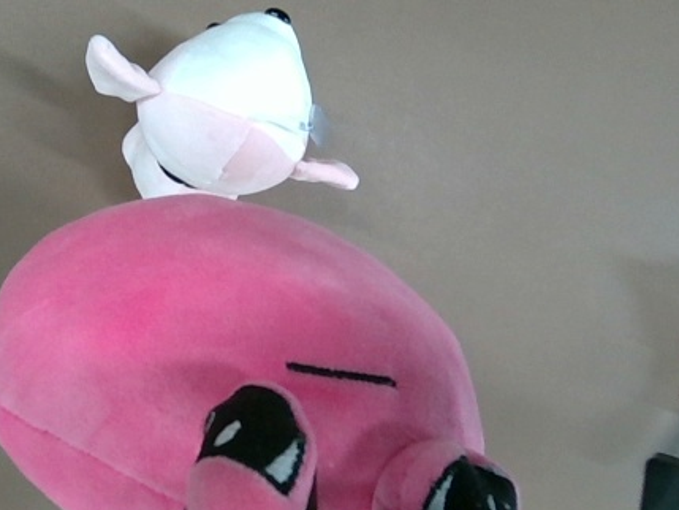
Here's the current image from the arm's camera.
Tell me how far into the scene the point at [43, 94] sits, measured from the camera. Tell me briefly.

Roughly 0.440 meters from the viewpoint.

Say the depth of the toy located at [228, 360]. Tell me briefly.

0.172 meters.

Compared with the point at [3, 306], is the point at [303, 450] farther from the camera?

No

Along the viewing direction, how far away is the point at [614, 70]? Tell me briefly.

Estimated at 0.633 meters.

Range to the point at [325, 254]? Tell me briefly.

It's 0.196 meters away.

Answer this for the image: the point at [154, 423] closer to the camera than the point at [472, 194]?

Yes

